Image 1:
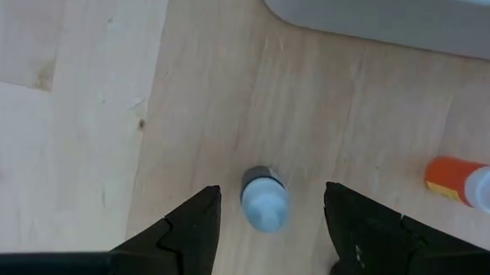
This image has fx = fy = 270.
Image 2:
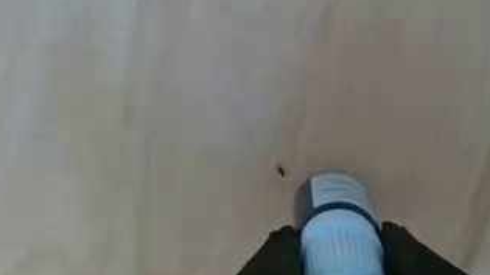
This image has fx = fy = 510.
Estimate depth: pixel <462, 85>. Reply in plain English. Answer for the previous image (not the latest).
The estimated depth of pixel <462, 85> from the camera is 12.7 centimeters.
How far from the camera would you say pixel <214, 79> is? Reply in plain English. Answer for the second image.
Seen from the camera, pixel <214, 79> lies at a depth of 12.2 centimeters.
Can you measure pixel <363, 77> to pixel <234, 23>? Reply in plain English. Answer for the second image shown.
Between pixel <363, 77> and pixel <234, 23>, the distance is 3.3 centimeters.
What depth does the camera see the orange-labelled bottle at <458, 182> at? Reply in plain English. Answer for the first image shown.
The camera sees the orange-labelled bottle at <458, 182> at a depth of 11.0 centimeters.
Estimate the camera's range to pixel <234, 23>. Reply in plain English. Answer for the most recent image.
Pixel <234, 23> has a depth from the camera of 11.9 centimeters.
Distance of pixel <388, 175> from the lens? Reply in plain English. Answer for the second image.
Looking through the camera, pixel <388, 175> is about 11.8 centimeters away.
